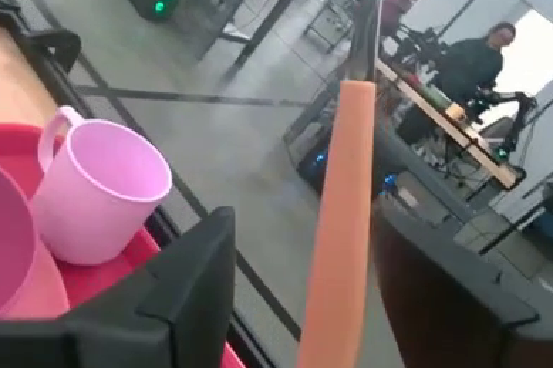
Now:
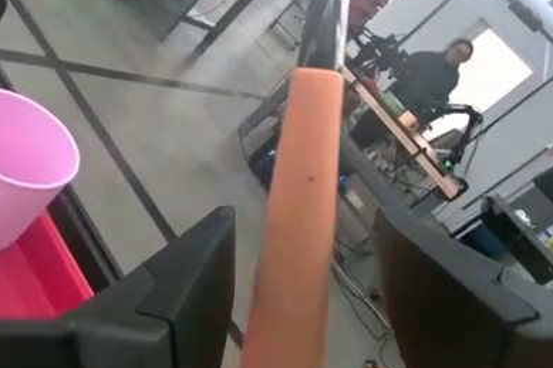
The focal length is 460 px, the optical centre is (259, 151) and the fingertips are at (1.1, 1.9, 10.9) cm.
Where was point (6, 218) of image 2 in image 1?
[116, 230]
